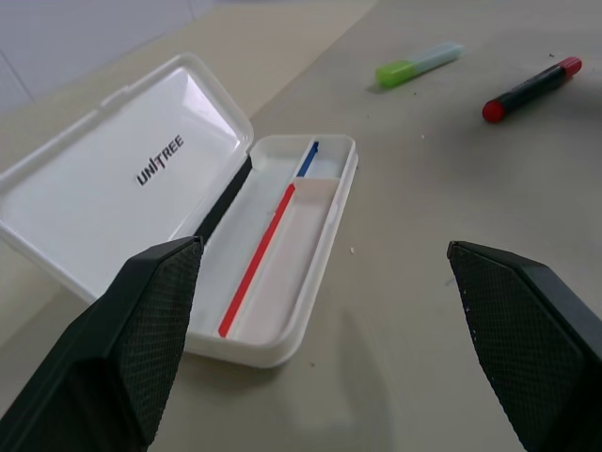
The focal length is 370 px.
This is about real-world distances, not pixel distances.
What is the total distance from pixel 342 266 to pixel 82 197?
145mm

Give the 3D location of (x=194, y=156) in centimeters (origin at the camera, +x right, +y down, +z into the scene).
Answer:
(-7.5, -5.0, 26.2)

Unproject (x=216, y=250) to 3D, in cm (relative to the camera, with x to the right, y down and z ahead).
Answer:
(-5.4, 1.5, 24.0)

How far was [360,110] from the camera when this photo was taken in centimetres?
34.9

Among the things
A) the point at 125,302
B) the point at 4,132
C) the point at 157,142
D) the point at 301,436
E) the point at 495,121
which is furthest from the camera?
the point at 4,132

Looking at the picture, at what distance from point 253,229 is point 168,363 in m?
0.17

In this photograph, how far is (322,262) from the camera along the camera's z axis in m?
0.21

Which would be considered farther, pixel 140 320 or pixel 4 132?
pixel 4 132

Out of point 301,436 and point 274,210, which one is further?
point 274,210

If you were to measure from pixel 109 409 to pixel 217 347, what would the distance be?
12.1 centimetres

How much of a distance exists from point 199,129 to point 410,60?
0.799 ft

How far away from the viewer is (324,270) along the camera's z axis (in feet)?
0.71

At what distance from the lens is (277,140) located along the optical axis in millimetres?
310

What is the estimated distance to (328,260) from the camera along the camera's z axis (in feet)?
0.72

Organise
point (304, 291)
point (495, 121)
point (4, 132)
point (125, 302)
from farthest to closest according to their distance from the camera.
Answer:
point (4, 132)
point (495, 121)
point (304, 291)
point (125, 302)

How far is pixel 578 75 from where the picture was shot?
334mm

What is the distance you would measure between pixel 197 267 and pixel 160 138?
0.557 feet

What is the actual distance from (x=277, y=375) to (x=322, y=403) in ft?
0.08

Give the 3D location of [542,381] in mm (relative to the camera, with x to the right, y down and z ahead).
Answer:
(43, 28, 65)

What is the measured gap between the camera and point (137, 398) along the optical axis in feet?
0.21

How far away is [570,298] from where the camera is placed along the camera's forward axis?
6.7 cm

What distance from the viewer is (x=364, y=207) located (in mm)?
250

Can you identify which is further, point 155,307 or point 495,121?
point 495,121
